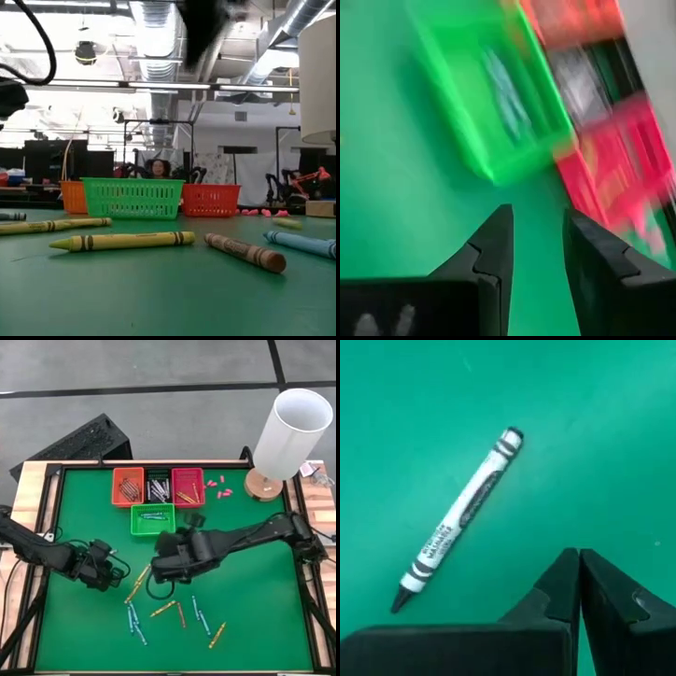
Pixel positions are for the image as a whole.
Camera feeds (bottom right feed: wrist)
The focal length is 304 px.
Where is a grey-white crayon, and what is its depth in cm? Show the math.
Position in the image: (459, 519)
Edge pixels: (392, 612), (518, 431)
Span in pixels = √((518 - 392)² + (612 - 431)²) = 221 px
Physical span ≈ 9.4 cm
Distance = focal length × physical span / span in pixels = 304 × 9.4 / 221 = 12.9 cm
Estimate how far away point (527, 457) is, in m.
0.141
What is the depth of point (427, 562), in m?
0.125
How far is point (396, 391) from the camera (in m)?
0.134
